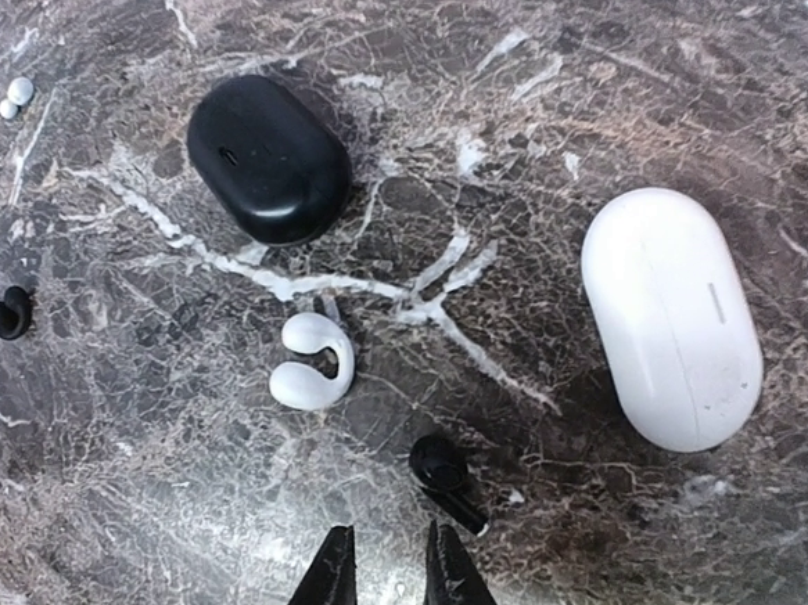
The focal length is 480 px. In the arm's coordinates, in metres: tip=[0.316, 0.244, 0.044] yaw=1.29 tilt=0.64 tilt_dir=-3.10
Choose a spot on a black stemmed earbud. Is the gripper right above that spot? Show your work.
Black stemmed earbud: pixel (437, 463)
Spot straight below the gripper: (418, 507)
Offset right in the image ≈ 0.007 m
Offset up in the image ≈ 0.016 m
Image right, in the arm's axes = (cos(yaw), sin(yaw)) = (cos(1.29), sin(1.29)) = (0.277, 0.961)
Image up, in the arm's axes = (-sin(yaw), cos(yaw)) = (-0.961, 0.277)
Move = offset right × image right + offset up × image up = 0.007 × (0.277, 0.961) + 0.016 × (-0.961, 0.277) = (-0.013, 0.011) m
New position = tip + move = (0.316, 0.244) + (-0.013, 0.011) = (0.303, 0.255) m
Distance to move = √((-0.013)² + 0.011²) = 0.017 m
Lined up (within 0.02 m)? 0.017 < 0.02, so yes
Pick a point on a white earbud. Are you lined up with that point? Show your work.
White earbud: pixel (298, 386)
Spot straight below the gripper: (418, 507)
Offset right in the image ≈ -0.030 m
Offset up in the image ≈ 0.035 m
Image right, in the arm's axes = (cos(yaw), sin(yaw)) = (cos(1.29), sin(1.29)) = (0.277, 0.961)
Image up, in the arm's axes = (-sin(yaw), cos(yaw)) = (-0.961, 0.277)
Move = offset right × image right + offset up × image up = -0.030 × (0.277, 0.961) + 0.035 × (-0.961, 0.277) = (-0.042, -0.019) m
New position = tip + move = (0.316, 0.244) + (-0.042, -0.019) = (0.274, 0.225) m
Distance to move = √((-0.042)² + (-0.019)²) = 0.046 m
Lined up (within 0.02 m)? 0.046 ≥ 0.02, so no
